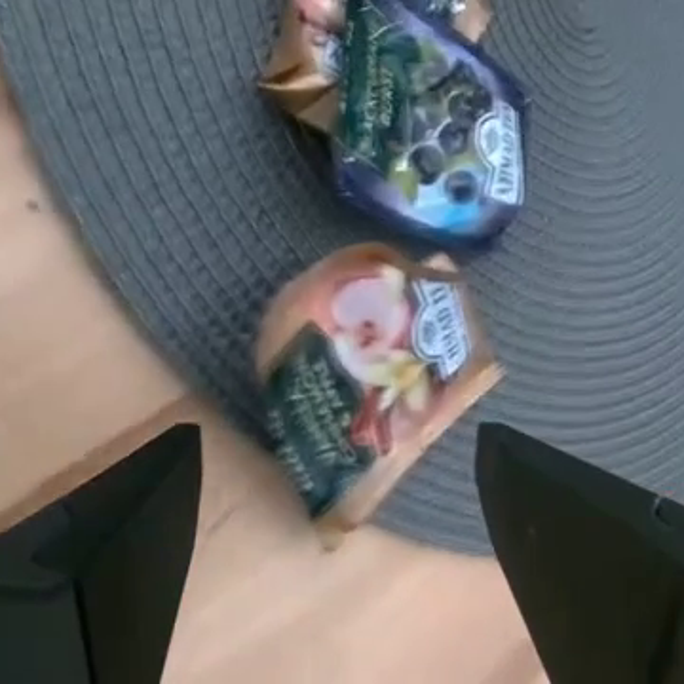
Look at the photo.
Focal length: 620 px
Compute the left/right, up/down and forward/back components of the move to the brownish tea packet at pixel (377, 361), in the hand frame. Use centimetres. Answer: 1.1 cm right, 0.2 cm up, 4.0 cm forward
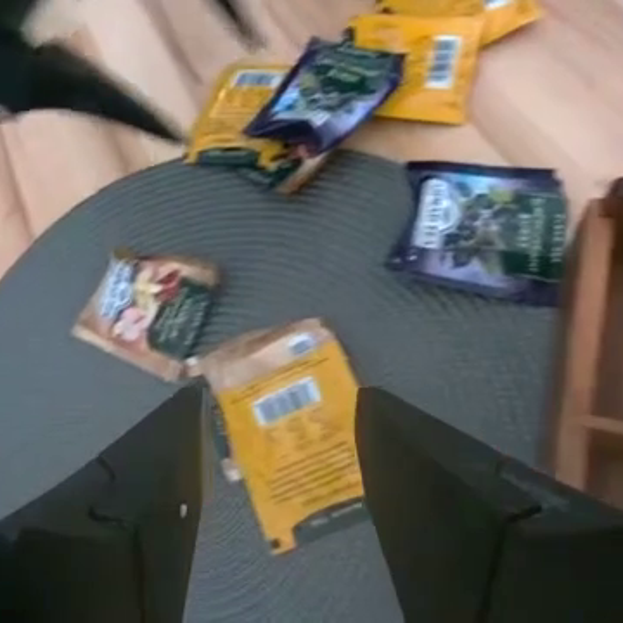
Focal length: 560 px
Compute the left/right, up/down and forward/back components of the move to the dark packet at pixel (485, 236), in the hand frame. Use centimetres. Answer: 10.2 cm right, 0.1 cm up, 14.9 cm forward
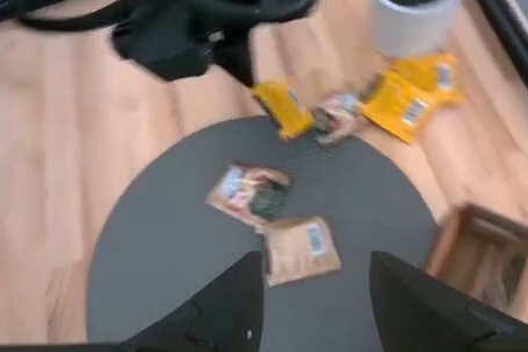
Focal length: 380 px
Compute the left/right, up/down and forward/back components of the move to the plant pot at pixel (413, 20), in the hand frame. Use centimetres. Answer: 12.2 cm right, 9.6 cm up, 33.4 cm forward
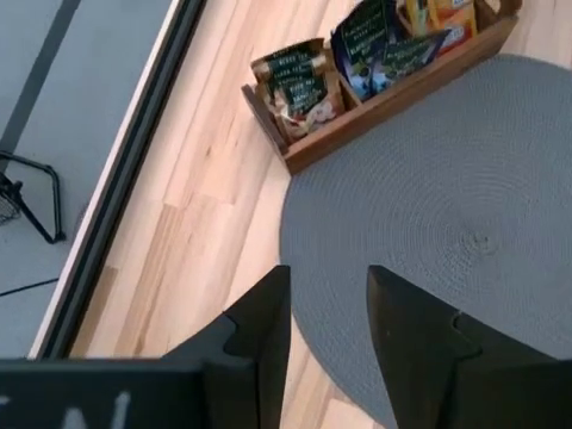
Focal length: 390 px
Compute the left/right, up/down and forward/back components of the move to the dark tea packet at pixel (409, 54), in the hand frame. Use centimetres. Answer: 8.2 cm right, 7.4 cm up, 24.2 cm forward
